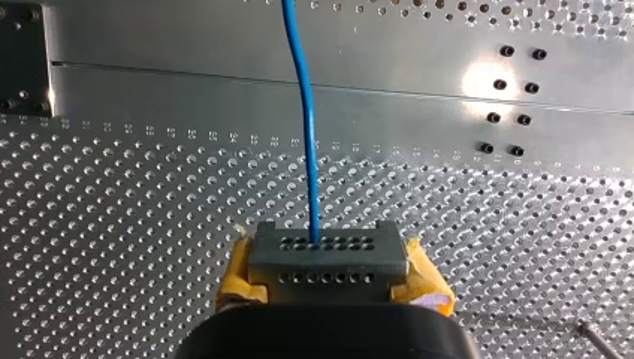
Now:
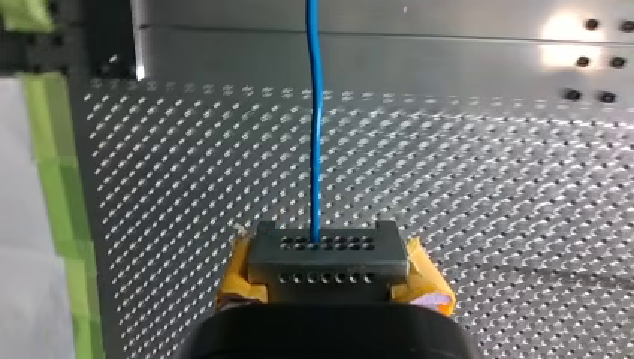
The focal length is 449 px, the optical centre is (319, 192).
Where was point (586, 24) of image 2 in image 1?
[496, 84]
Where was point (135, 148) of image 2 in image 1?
[46, 188]
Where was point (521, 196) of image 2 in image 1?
[441, 241]
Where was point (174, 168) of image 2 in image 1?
[89, 209]
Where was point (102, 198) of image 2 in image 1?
[6, 239]
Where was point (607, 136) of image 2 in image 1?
[518, 187]
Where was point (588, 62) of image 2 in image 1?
[498, 118]
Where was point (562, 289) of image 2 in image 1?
[482, 331]
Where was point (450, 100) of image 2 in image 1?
[375, 149]
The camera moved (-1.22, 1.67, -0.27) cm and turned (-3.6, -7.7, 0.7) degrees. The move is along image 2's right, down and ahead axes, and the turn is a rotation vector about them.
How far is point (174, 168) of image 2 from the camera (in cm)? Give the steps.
Match in image 1: (89, 209)
Lens distortion: small
With the camera's turn undone = (89, 209) rotated by (3.6, 7.7, -0.7) degrees = (161, 183)
Parallax in y = 183 - 168 = 15 px
Pixels from centre = 183 - 192 = -9 px
Depth = (focal length · move down - pixels from centre · move ahead) / parallax = (449 · 1.67 - (-9) · (-0.27)) / 15 = (749.83 - 2.43) / 15 = 747.4 / 15 = 49.8 cm
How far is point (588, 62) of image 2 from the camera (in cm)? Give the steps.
Match in image 1: (498, 118)
Lens distortion: small
With the camera's turn undone = (498, 118) rotated by (3.6, 7.7, -0.7) degrees = (574, 80)
Parallax in y = 80 - 62 = 18 px
Pixels from centre = 80 - 192 = -112 px
Depth = (focal length · move down - pixels from centre · move ahead) / parallax = (449 · 1.67 - (-112) · (-0.27)) / 18 = (749.83 - 30.24) / 18 = 719.59 / 18 = 40.0 cm
